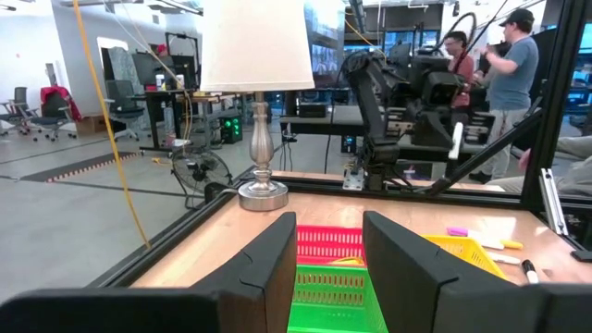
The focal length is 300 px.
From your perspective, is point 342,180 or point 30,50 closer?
point 342,180

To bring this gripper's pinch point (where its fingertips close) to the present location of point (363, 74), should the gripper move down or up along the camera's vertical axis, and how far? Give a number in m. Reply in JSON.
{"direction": "up", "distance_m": 0.248}

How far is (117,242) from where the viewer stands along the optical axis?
7.327 ft

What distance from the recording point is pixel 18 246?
2.201 metres

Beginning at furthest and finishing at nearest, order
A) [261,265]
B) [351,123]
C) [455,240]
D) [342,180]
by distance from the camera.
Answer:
[351,123]
[342,180]
[455,240]
[261,265]

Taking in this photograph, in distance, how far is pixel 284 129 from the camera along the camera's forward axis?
1645 millimetres

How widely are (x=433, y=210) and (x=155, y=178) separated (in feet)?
11.918

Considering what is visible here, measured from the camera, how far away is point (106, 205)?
288.4 centimetres

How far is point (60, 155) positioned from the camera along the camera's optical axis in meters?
4.621

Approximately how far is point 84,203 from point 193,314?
360.7 cm

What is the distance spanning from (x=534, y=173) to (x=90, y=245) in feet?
8.663

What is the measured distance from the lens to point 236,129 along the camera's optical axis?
5.044m

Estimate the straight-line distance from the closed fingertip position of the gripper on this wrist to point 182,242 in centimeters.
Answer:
60.0

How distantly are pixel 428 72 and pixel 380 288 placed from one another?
540 mm

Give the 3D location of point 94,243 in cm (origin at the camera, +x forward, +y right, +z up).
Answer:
(222.5, -152.9, -55.7)

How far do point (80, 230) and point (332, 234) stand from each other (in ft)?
8.730

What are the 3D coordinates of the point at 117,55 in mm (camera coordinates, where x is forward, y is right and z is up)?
(4179, -2558, 1601)

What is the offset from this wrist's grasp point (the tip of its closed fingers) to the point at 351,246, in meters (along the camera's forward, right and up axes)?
(0.427, 0.086, -0.119)

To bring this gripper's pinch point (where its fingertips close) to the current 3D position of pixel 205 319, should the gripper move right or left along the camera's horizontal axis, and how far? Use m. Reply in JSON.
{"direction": "left", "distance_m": 0.021}

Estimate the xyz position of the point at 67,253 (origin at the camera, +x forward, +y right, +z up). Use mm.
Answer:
(2094, -1637, -597)

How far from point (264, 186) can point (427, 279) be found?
0.818 metres

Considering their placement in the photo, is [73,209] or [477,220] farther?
[73,209]

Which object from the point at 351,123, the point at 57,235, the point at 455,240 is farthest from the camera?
the point at 57,235

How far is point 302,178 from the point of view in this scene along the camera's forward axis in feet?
3.356

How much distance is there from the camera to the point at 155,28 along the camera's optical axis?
5.366m

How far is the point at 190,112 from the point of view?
423.7cm

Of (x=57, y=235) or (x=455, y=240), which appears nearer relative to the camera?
(x=455, y=240)
